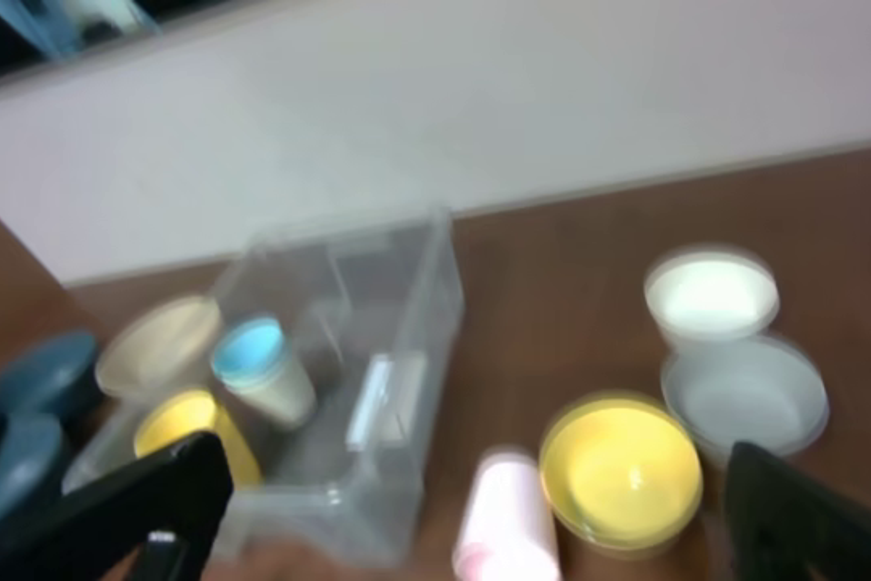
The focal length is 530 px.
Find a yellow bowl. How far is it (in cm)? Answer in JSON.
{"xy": [621, 470], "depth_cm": 44.0}
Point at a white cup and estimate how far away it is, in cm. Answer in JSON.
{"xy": [507, 549], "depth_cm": 37.2}
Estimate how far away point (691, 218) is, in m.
0.678
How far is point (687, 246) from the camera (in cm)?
63.8
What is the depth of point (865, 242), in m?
0.558
